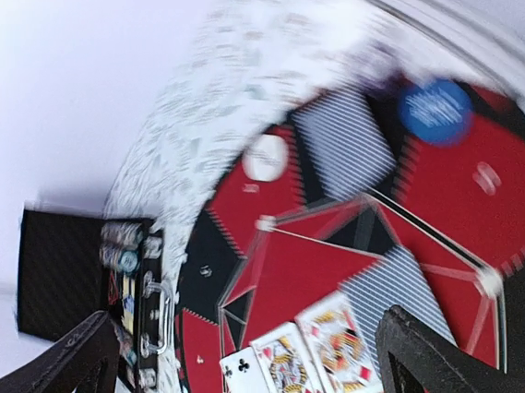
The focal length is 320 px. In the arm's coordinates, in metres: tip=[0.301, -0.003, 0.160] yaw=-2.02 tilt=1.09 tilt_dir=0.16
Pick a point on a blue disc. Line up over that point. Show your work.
Blue disc: at (435, 111)
Where the gripper would land: (405, 295)
Offset right in the picture ≈ 0.048 m
Offset up in the picture ≈ 0.121 m
Picture right, in the arm's axes = (cos(yaw), sin(yaw)) = (cos(-2.02), sin(-2.02)) = (-0.434, -0.901)
Picture up, in the arm's axes = (-sin(yaw), cos(yaw)) = (0.901, -0.434)
Move = offset right · picture right + offset up · picture up = 0.048 · (-0.434, -0.901) + 0.121 · (0.901, -0.434) = (0.088, -0.096) m
Goal = tip + move = (0.301, -0.003) + (0.088, -0.096) = (0.389, -0.099) m
Distance to move = √(0.088² + (-0.096)²) = 0.130 m
Already lined up (within 0.02 m)? 0.130 ≥ 0.02, so no
